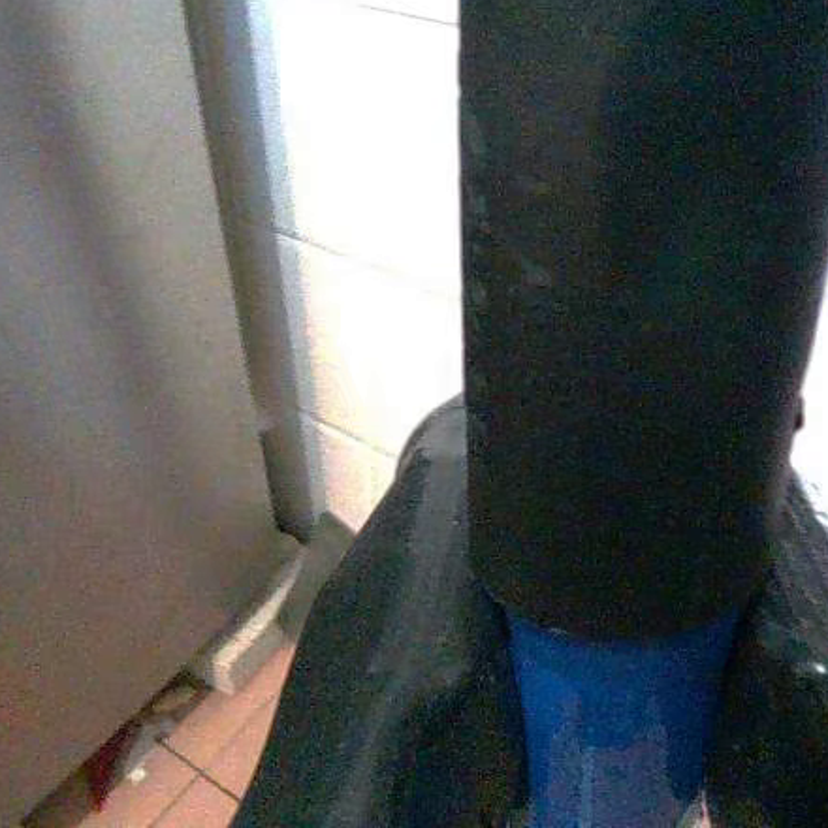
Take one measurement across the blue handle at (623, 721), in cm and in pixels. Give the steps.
Physical span: about 1.7 cm
Endpoints: (526, 723), (713, 721)
Apparent span = sqrt((713 - 526)^2 + (723 - 721)^2) = 187 px
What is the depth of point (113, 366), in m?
0.62
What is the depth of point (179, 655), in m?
0.81
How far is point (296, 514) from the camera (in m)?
1.02
